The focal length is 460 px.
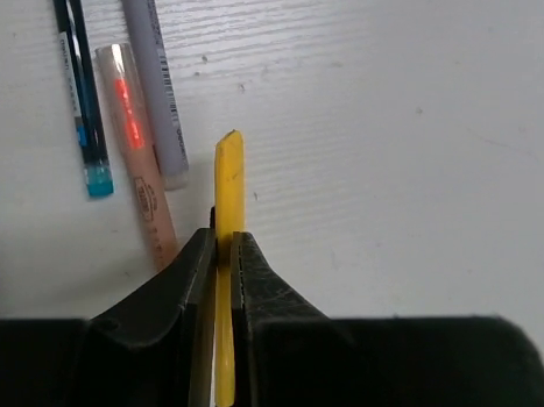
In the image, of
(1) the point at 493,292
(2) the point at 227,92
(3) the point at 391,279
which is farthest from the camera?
(1) the point at 493,292

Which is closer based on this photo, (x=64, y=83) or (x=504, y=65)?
(x=64, y=83)

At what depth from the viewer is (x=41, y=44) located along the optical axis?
15.7 cm

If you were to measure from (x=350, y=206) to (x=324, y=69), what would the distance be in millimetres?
61

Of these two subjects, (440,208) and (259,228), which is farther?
(440,208)

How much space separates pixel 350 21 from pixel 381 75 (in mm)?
27

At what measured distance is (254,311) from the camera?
8.1cm

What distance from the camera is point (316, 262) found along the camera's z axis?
0.203m

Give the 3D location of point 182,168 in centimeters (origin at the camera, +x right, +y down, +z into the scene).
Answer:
(-3.4, -1.4, 17.2)

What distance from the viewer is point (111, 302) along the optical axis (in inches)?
6.92

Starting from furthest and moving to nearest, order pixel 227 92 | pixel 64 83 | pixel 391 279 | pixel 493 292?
pixel 493 292
pixel 391 279
pixel 227 92
pixel 64 83

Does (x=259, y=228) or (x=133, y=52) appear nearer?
(x=133, y=52)

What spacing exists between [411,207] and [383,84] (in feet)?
0.191

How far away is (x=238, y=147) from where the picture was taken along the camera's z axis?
0.153 meters

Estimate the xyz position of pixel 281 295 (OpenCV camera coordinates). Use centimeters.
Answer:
(0.2, 1.8, 9.0)

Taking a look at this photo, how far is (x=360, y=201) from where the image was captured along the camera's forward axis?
0.680ft

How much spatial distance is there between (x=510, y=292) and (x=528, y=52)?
0.397 feet

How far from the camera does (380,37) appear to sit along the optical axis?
0.202 m

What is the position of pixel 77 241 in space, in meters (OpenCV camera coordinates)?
(-0.074, 0.014, 0.169)

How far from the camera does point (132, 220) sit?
6.89 inches

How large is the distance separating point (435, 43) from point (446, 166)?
57mm

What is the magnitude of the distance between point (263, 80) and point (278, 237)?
66mm

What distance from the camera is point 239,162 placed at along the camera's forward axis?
0.501 feet
